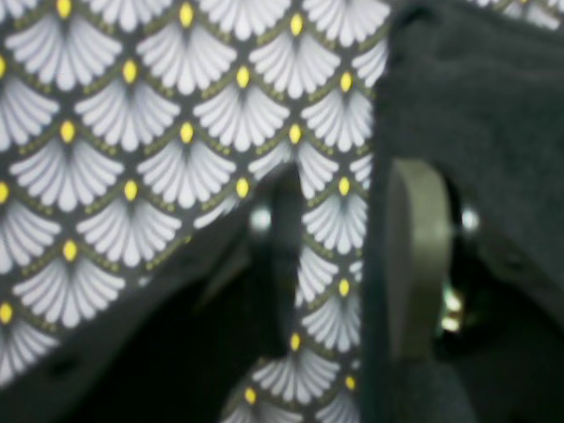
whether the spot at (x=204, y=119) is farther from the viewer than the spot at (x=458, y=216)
yes
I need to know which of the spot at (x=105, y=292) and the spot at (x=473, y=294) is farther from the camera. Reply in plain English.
The spot at (x=105, y=292) is farther.
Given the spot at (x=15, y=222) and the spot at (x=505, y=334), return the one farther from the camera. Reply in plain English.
Farther: the spot at (x=15, y=222)
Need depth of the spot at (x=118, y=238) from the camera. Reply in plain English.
17.5 cm from the camera.
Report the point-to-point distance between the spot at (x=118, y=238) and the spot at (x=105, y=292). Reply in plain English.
Approximately 2.0 cm.
